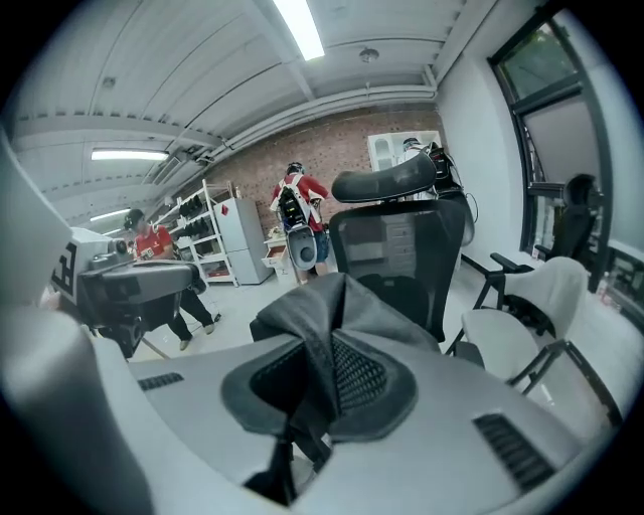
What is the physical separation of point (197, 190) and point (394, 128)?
4.045m

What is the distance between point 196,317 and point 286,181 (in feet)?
5.805

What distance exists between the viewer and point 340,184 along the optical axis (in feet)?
1.741

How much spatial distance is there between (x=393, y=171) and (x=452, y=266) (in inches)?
14.47

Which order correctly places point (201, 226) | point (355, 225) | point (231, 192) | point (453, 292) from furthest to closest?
point (231, 192) > point (201, 226) > point (453, 292) > point (355, 225)

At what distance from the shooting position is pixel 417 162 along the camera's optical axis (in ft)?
1.194

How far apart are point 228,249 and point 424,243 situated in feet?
8.851

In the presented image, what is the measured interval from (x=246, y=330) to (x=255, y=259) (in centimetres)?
126.2

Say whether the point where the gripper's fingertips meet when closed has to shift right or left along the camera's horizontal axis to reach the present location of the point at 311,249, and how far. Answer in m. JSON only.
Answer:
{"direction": "left", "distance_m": 0.104}

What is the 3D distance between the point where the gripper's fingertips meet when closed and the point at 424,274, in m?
0.521

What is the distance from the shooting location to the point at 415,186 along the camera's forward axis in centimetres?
38.7

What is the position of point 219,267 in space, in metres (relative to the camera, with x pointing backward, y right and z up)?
(-3.025, -2.291, -0.283)

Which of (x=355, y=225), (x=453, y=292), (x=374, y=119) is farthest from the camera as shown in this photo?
(x=374, y=119)

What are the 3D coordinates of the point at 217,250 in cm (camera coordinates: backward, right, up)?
(-266.5, -206.4, 6.9)

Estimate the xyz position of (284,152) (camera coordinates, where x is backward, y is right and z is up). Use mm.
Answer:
(-2177, -619, 1675)

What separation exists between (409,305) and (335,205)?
2.031 m

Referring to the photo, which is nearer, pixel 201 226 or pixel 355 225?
pixel 355 225

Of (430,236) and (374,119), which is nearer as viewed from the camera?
(430,236)

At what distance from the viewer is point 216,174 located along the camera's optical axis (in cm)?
251.6

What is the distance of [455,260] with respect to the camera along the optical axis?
39.9 centimetres

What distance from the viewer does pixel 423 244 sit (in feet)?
1.542

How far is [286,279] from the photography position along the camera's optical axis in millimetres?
2342

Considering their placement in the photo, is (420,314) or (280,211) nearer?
(420,314)

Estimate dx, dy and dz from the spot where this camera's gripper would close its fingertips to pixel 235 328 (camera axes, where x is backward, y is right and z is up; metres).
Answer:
(-1.376, -0.965, -0.784)

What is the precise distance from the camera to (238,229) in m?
2.181

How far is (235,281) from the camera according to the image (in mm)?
2524

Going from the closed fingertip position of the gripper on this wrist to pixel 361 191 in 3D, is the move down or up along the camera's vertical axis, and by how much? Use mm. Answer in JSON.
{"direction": "up", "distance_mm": 277}
